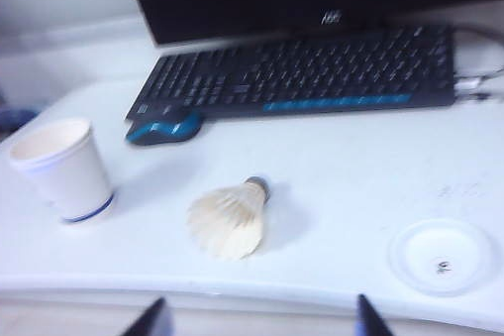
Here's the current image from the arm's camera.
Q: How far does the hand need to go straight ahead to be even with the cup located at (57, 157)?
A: About 25.8 centimetres
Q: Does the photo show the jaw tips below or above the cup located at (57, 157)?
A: Below
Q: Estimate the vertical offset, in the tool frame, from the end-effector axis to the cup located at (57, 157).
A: 14.9 centimetres down
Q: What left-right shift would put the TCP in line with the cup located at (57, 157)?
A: 21.6 centimetres left
